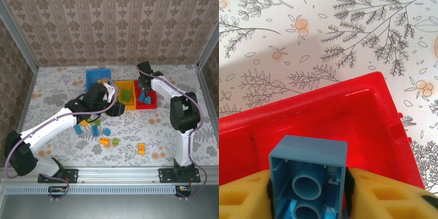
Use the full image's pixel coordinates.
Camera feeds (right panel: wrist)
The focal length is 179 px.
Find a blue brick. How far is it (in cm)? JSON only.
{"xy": [308, 159], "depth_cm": 7.4}
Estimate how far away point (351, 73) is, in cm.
17.9
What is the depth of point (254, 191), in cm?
6.7
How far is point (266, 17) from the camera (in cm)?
19.4
